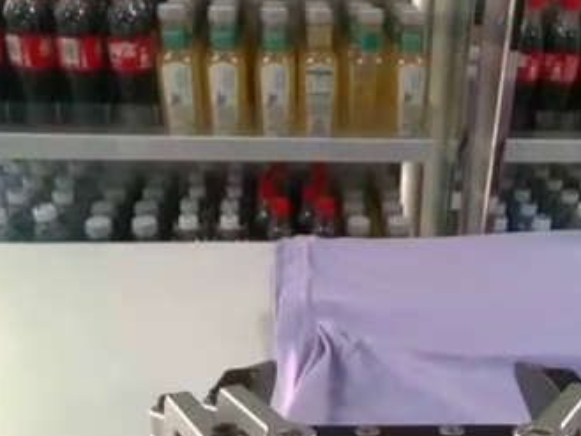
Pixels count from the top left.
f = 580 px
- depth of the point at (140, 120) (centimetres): 94.4
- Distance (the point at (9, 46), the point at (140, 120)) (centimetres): 20.2
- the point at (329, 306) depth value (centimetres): 35.9
